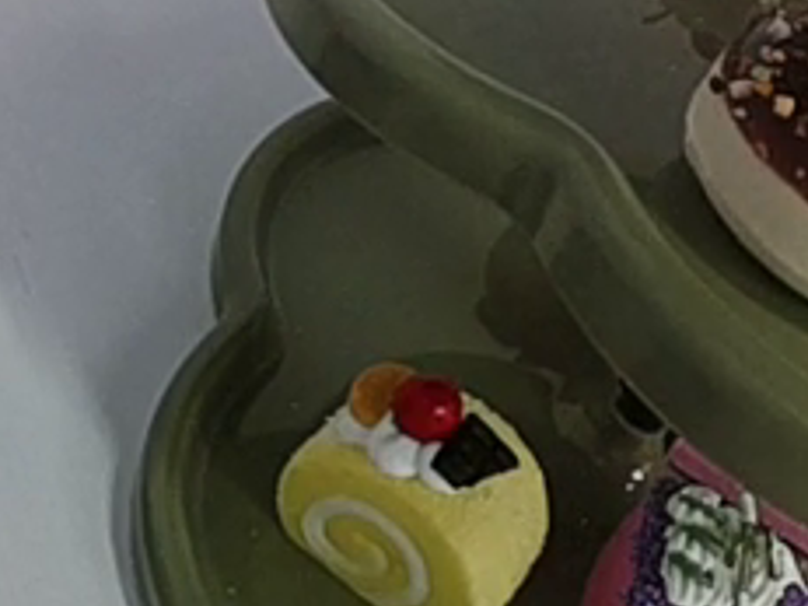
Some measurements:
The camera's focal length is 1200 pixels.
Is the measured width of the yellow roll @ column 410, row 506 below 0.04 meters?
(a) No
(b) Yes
a

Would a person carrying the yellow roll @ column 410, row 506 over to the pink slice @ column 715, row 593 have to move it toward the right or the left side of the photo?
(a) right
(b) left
a

